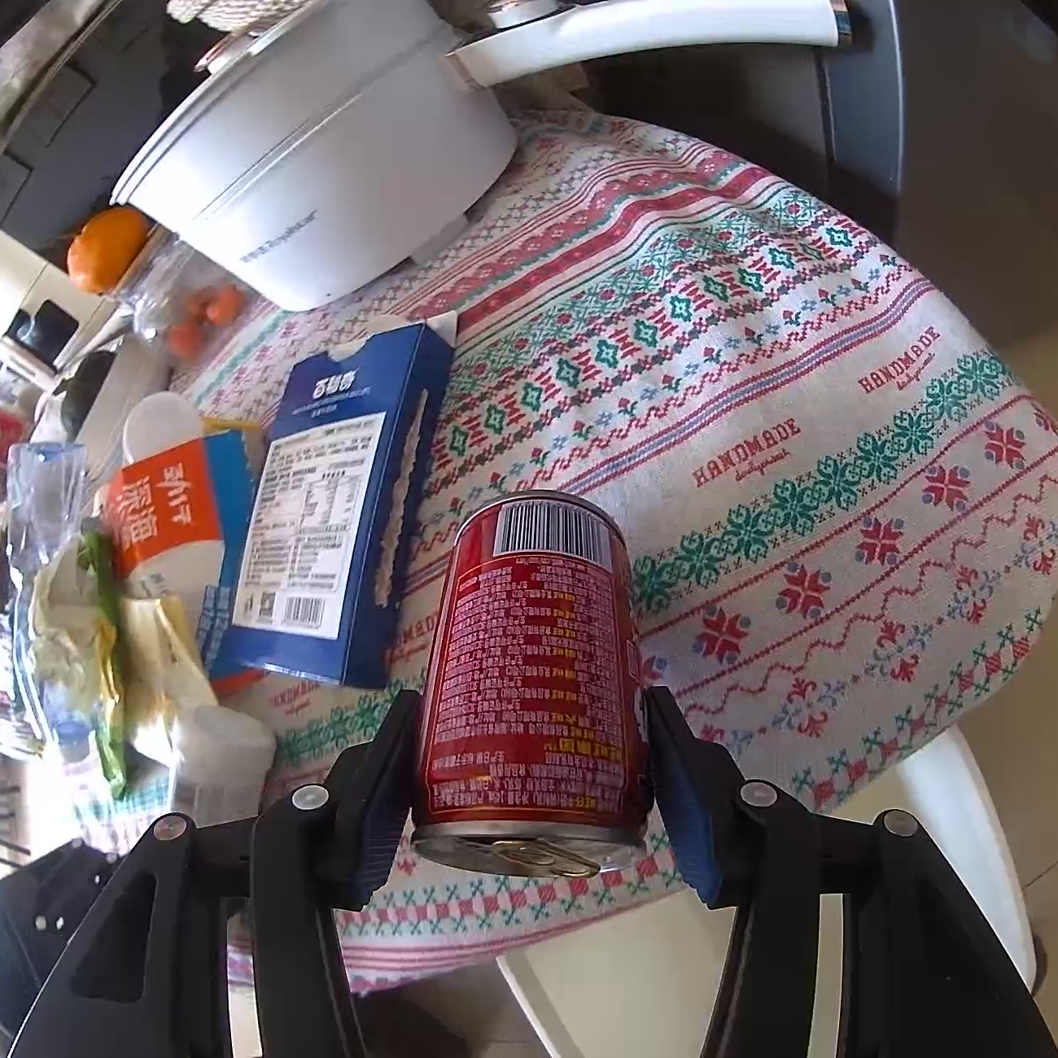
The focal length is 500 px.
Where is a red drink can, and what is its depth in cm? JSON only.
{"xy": [539, 668], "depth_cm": 9.5}
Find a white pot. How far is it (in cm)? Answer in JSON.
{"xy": [336, 163], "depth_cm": 17.4}
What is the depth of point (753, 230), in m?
0.168
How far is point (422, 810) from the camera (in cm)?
8.5
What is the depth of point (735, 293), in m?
0.166
